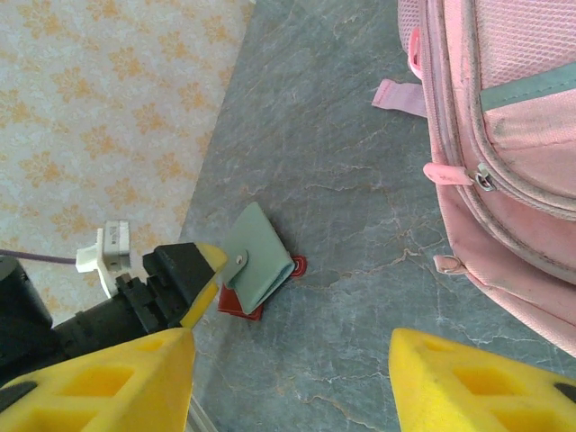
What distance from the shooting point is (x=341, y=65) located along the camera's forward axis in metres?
0.389

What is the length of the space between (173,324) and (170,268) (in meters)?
0.046

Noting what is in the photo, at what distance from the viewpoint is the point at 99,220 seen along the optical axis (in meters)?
0.606

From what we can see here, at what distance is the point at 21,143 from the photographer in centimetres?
52.9

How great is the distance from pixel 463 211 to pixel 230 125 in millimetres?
461

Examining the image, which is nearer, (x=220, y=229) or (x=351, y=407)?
(x=351, y=407)

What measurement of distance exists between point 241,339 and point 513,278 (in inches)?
12.29

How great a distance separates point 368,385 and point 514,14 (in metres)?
0.242

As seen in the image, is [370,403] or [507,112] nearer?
[507,112]

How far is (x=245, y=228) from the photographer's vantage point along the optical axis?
399 millimetres

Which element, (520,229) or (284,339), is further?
(284,339)

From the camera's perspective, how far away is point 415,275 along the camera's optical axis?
0.834ft

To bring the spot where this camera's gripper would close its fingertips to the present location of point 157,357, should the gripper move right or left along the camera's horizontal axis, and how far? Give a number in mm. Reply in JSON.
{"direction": "left", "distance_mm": 28}

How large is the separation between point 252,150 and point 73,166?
31.4 centimetres

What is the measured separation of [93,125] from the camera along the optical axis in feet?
1.911

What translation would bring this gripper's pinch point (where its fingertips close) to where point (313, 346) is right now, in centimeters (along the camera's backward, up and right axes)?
(-21.8, -8.3, 1.9)

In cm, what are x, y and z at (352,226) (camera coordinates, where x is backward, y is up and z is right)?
(-31.3, -1.2, 5.4)

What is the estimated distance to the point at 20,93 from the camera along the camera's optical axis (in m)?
0.522

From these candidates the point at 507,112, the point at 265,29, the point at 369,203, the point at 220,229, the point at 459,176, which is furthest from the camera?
the point at 265,29

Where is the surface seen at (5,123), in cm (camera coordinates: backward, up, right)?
(-51.7, 13.2, -42.4)

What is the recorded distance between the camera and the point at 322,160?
36.9cm

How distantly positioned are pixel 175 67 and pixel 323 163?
0.433 metres

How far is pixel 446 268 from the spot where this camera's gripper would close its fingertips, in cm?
10.3

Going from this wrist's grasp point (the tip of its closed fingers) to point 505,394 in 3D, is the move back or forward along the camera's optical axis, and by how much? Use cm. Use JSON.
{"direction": "back", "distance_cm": 2.8}

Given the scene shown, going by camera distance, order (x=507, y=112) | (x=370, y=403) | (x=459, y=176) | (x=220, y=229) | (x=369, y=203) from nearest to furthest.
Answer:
(x=507, y=112), (x=459, y=176), (x=370, y=403), (x=369, y=203), (x=220, y=229)

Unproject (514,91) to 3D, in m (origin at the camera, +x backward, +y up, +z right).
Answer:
(-0.139, 0.048, 0.089)

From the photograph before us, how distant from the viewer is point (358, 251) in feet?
0.985
